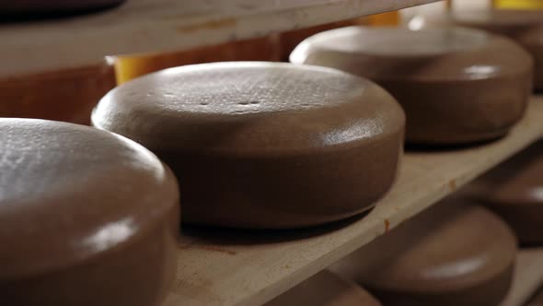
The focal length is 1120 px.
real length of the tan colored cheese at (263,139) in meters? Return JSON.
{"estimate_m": 0.34}

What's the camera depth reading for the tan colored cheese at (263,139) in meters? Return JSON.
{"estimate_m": 1.23}

